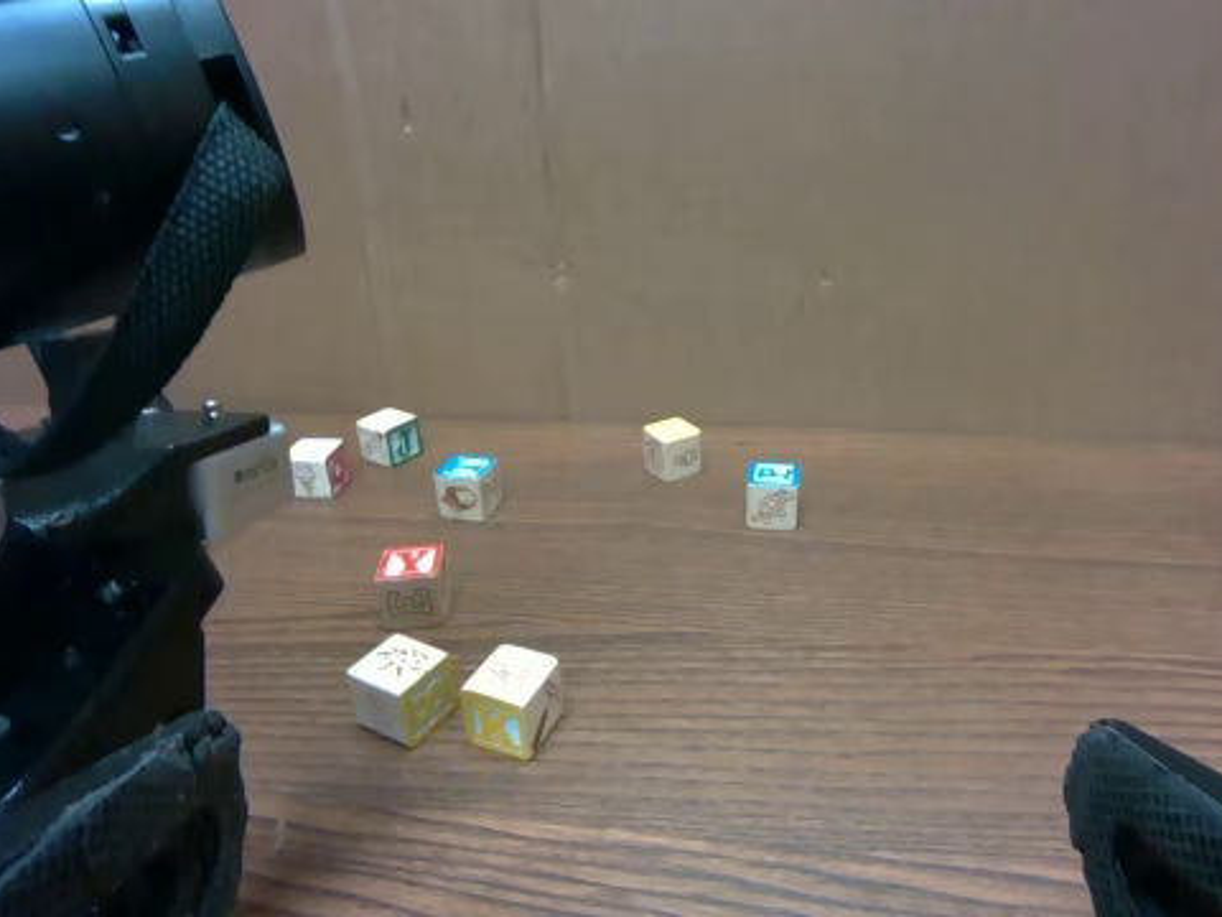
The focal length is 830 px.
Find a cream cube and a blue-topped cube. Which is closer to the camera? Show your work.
Cream cube: at (403, 676), depth ≈ 33.5 cm
Blue-topped cube: at (469, 472), depth ≈ 50.3 cm
Depths: 33.5 < 50.3
Closer to the camera: cream cube
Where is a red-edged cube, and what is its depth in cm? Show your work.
Position in the image: (413, 584)
Edge pixels: (413, 546), (413, 625)
Span in pixels = 625 - 546 = 79 px
Real span ≈ 3.9 cm
Distance from the camera = focal length * real span / span in pixels = 830 * 3.9 / 79 = 41.0 cm
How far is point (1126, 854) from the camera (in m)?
0.083
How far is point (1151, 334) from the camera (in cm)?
57.0
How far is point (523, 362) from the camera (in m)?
0.640
